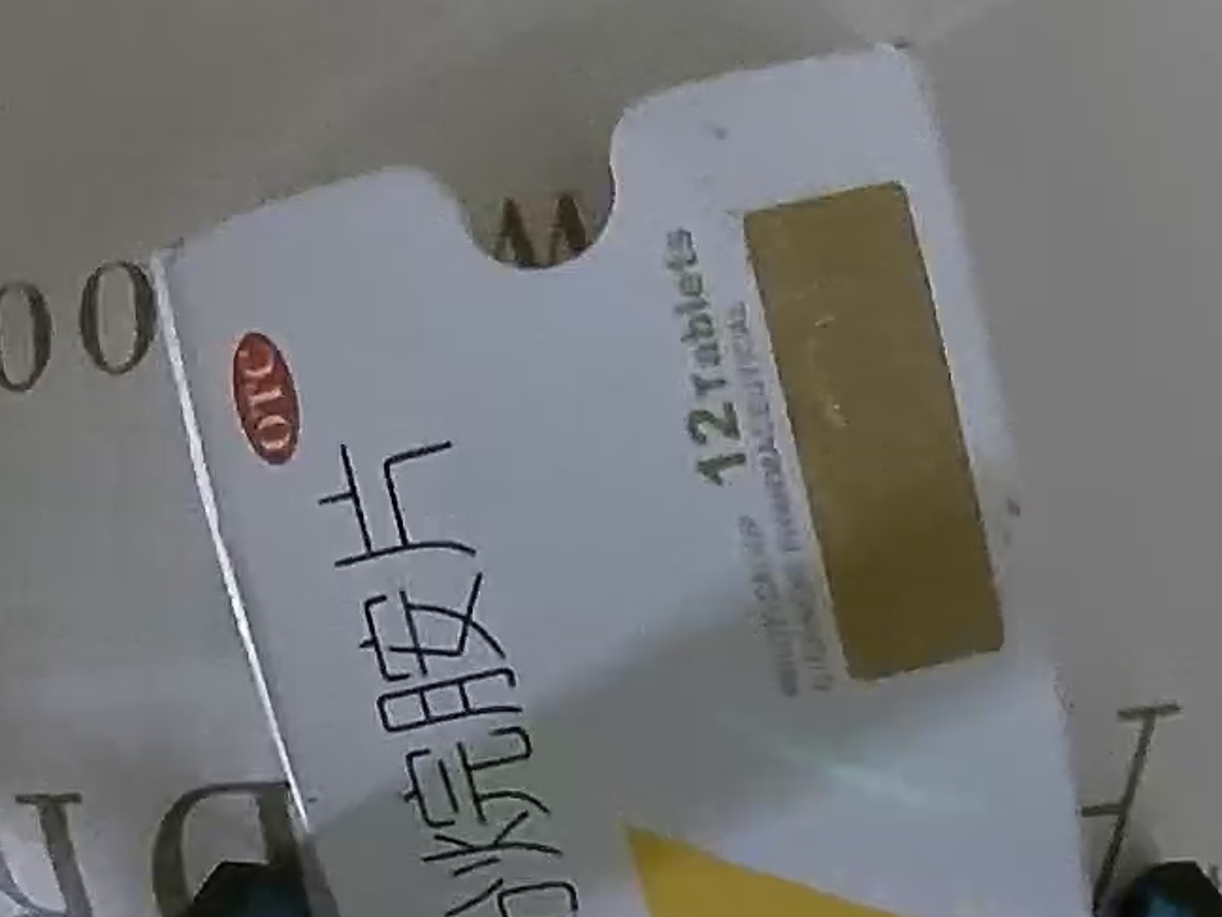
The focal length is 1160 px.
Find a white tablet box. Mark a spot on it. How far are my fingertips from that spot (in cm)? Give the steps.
Where the fingertips would meet: pixel (716, 879), depth ≈ 12.9 cm
White tablet box: pixel (658, 710), depth ≈ 10.7 cm
Forward = object depth - fingertip depth = 10.7 - 12.9 = -2.2 cm
Right of the fingertips ≈ -0.6 cm
Down from the fingertips ≈ -2.2 cm
Total distance = sqrt(forward^2 + right^2 + down^2) = sqrt((-2.2)^2 + (-0.6)^2 + (-2.2)^2) = 3.2 cm
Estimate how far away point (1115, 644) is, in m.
0.11
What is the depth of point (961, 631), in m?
0.11
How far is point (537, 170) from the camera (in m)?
0.10
